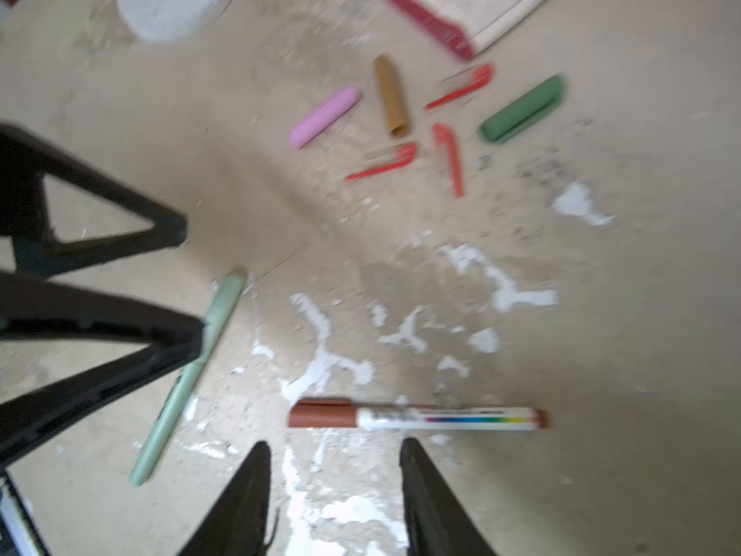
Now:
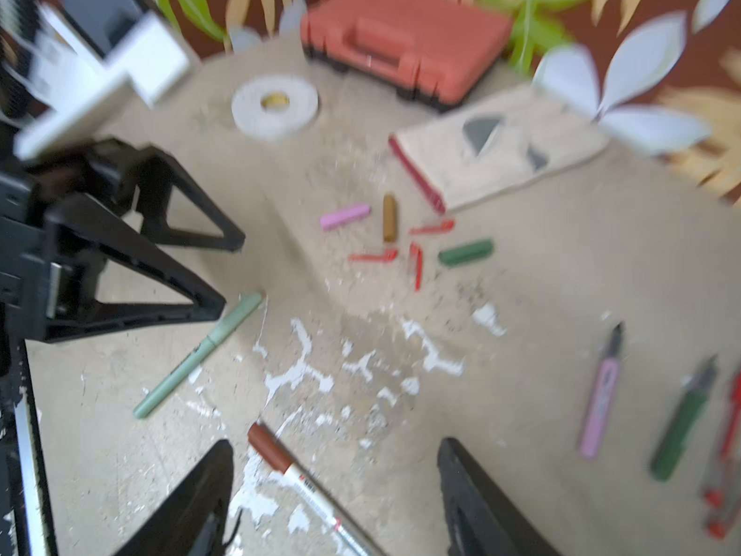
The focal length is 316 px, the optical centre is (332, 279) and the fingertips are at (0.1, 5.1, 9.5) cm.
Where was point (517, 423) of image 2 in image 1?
[657, 353]
